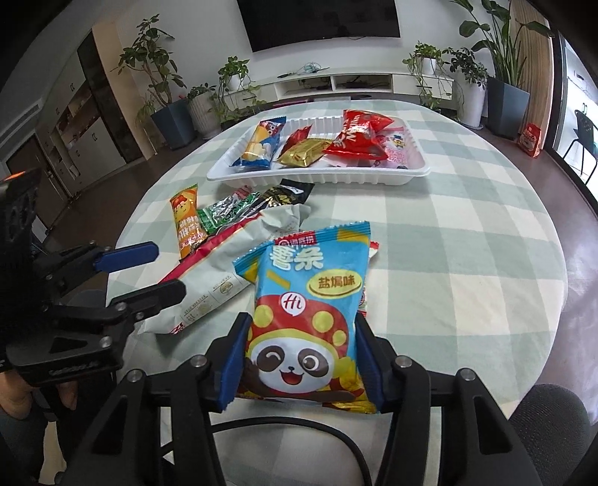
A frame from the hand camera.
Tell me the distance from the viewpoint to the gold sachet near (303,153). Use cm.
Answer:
about 26.2 centimeters
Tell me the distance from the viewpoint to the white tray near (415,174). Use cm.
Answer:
about 19.1 centimeters
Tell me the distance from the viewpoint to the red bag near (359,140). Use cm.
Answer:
about 22.6 centimeters
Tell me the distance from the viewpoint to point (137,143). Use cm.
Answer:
about 202.6 centimeters
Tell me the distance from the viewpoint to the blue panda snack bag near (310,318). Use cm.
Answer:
about 9.8 centimeters
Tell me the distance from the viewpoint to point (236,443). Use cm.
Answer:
about 10.6 centimeters
